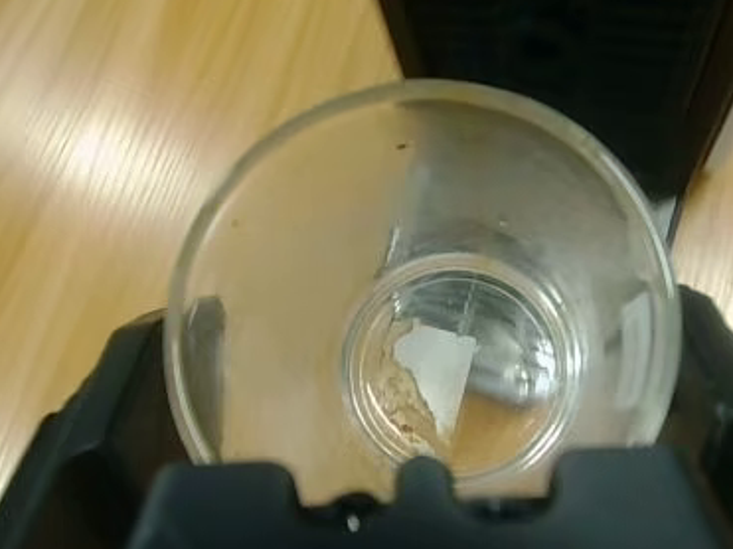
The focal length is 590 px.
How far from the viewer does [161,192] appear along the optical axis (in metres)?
0.263

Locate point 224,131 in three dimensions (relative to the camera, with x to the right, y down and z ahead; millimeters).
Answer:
(-60, -61, 265)

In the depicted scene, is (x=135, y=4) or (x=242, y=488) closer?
(x=242, y=488)

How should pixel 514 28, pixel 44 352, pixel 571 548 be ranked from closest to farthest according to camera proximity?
pixel 571 548 → pixel 514 28 → pixel 44 352

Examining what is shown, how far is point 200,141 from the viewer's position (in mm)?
267

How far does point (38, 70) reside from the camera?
0.312 metres

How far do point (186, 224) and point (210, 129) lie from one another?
0.045 meters

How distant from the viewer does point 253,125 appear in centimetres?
26.2

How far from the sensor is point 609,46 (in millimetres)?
131

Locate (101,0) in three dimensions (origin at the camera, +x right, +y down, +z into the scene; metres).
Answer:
(-0.130, -0.134, 0.317)

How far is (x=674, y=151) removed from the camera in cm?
15.8

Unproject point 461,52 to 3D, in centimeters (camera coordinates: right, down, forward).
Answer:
(2.3, -5.3, 14.6)

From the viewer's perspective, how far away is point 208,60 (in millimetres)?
282

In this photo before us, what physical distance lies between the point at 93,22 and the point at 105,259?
130mm

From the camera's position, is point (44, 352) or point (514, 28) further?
point (44, 352)

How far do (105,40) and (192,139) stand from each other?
82 mm

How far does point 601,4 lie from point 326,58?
0.161 m

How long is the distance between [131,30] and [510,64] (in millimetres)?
225

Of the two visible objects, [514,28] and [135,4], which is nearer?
[514,28]

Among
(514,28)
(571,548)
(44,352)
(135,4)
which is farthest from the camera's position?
(135,4)

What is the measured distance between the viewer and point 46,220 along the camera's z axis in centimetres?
27.6

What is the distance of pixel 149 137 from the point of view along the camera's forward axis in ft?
0.906

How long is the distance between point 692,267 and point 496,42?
10.5 cm
